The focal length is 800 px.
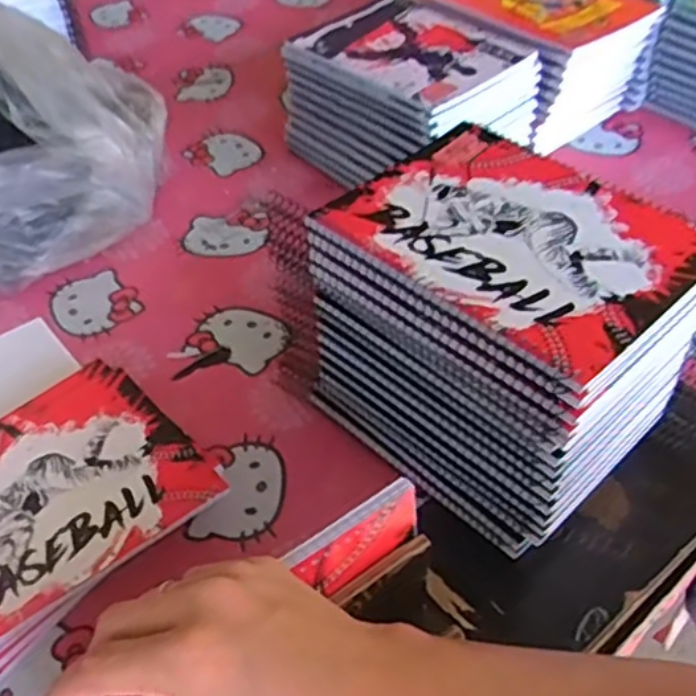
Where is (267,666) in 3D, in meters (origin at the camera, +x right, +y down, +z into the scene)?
(-0.029, 0.116, 0.286)

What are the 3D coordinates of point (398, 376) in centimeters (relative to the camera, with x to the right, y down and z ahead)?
(3.3, 1.9, 52.3)

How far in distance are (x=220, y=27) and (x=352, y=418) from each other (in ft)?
2.44

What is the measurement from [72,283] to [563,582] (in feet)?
1.65

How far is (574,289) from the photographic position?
444mm

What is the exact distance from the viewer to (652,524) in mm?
555

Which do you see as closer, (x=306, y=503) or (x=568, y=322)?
(x=568, y=322)

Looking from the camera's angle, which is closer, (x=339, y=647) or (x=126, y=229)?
(x=339, y=647)

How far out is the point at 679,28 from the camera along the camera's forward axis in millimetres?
890

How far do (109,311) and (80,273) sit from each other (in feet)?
0.21

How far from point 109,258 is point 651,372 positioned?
1.659 ft

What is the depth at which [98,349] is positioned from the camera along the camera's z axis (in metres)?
0.68

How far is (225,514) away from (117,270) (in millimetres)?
300

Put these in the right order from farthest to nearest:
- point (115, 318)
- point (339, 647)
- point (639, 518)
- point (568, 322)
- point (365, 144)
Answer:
point (365, 144) → point (115, 318) → point (639, 518) → point (568, 322) → point (339, 647)

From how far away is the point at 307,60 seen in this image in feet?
2.66

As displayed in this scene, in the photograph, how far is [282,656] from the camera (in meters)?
0.29

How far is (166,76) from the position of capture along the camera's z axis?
1.03 metres

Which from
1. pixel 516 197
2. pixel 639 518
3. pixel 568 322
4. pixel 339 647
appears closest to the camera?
pixel 339 647

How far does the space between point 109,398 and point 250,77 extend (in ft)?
1.83

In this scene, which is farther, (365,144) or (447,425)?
(365,144)

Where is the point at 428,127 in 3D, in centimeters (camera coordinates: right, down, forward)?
(7.1, -19.6, 72.7)

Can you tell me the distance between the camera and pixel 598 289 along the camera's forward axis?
44.3 cm

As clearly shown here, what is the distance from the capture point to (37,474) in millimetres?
541
